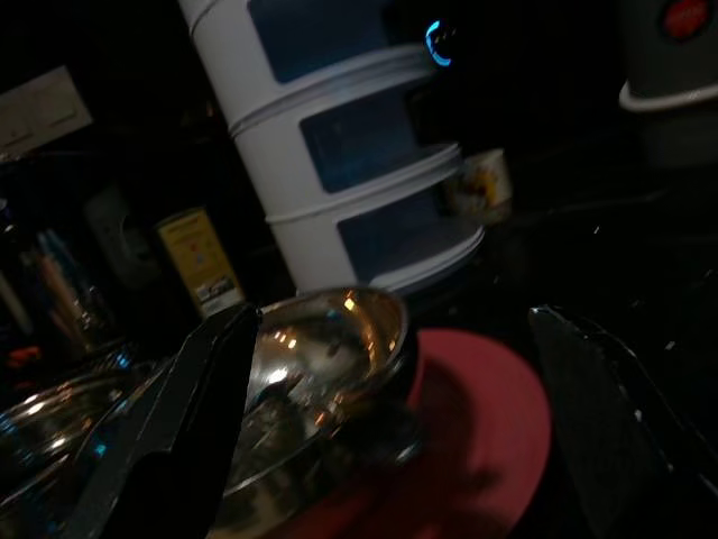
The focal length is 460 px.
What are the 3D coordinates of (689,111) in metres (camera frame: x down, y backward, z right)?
(-0.159, -0.490, 0.353)

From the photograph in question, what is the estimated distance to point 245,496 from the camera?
131 mm

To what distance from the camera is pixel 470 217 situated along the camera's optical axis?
56.9 cm

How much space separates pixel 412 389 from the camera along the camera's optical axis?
0.177m

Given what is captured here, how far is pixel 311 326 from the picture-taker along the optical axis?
26.6 cm

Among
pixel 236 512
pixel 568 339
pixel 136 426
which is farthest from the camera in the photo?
pixel 236 512

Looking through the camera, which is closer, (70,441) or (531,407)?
(531,407)

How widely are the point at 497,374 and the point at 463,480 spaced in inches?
2.76

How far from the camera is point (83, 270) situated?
0.484 metres

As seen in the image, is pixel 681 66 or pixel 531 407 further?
pixel 681 66

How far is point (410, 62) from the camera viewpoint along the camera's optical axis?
1.458 ft

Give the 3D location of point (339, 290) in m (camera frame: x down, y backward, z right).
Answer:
(0.017, -0.268, -0.013)

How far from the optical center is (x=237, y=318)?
92mm

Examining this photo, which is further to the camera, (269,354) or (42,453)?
(42,453)

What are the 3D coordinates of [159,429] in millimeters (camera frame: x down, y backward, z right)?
(25, -66, -29)

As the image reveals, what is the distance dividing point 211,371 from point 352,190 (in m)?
0.368

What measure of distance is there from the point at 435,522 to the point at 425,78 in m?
0.412

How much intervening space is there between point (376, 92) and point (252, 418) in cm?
32.6

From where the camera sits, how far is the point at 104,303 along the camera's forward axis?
495 mm

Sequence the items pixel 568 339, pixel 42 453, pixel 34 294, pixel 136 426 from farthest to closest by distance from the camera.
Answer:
pixel 34 294 → pixel 42 453 → pixel 568 339 → pixel 136 426

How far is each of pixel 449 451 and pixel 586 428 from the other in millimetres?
134

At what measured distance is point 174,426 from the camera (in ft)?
0.218

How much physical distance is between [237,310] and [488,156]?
0.533 meters
